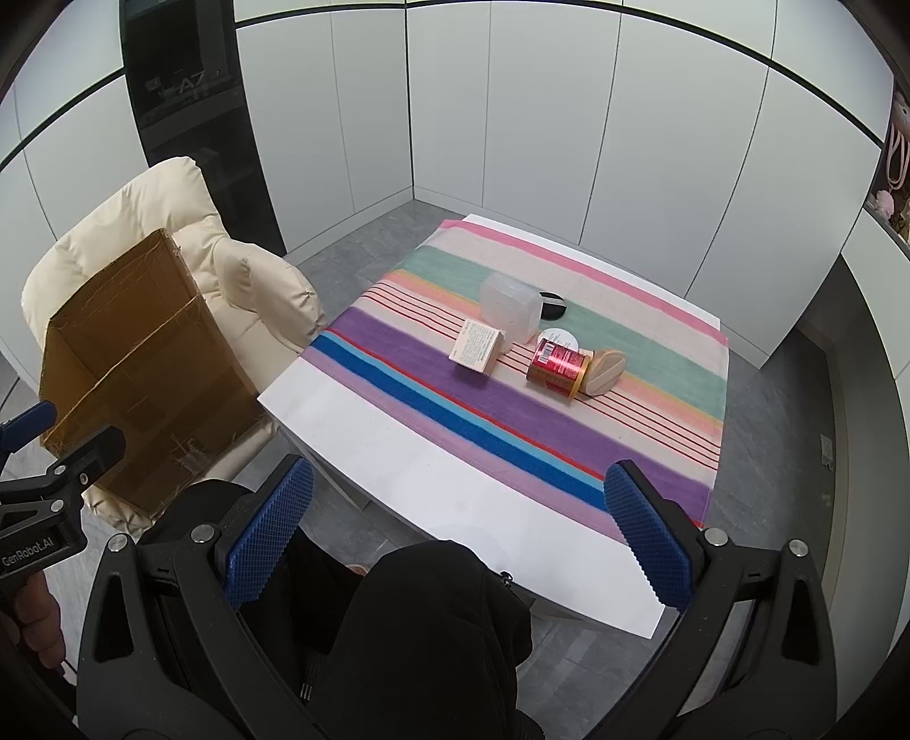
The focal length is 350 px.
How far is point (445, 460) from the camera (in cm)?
36.7
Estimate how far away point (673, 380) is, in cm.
43.2
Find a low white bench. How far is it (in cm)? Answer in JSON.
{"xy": [398, 432], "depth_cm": 38.7}
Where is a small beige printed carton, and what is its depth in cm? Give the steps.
Position in the image: (480, 347)
Opposite edges: (468, 368), (487, 325)
Span in the image = √((487 - 468)² + (368 - 325)²) = 47 px
Actual span ≈ 5.3 cm
Depth = focal length × actual span / span in the image = 350 × 5.3 / 47 = 39.5 cm
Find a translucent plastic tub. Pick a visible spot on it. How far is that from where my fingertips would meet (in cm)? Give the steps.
Where the fingertips would meet: at (459, 455), depth ≈ 12.9 cm
Translucent plastic tub: at (509, 310), depth ≈ 43.7 cm
Ahead = object depth - fingertip depth = 43.7 - 12.9 = 30.8 cm
Right of the fingertips ≈ 6.6 cm
Down from the fingertips ≈ -9.7 cm
Total distance = √(ahead² + right² + down²) = √(30.8² + 6.6² + (-9.7)²) = 33.0 cm
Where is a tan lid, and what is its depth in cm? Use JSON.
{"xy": [606, 373], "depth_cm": 39.2}
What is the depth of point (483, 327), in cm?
39.5
